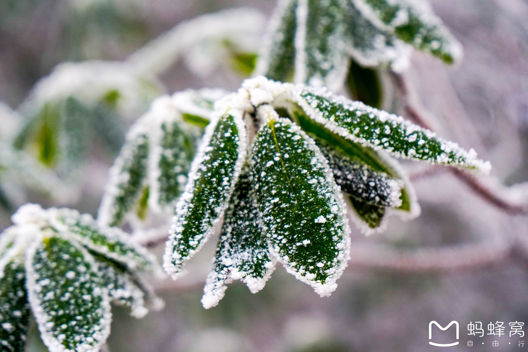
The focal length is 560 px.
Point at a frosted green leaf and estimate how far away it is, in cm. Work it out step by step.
Position in the image: (383, 131)
Endpoints: (299, 99), (488, 169)
Size in the image = sqrt((488 - 299)**2 + (169 - 99)**2) = 202 px
Real size ~ 6.8 cm
Distance from the camera = focal length * real size / size in the image = 560 * 6.8 / 202 = 18.9 cm
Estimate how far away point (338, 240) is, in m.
0.183
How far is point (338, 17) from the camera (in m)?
0.259
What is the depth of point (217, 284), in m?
0.190
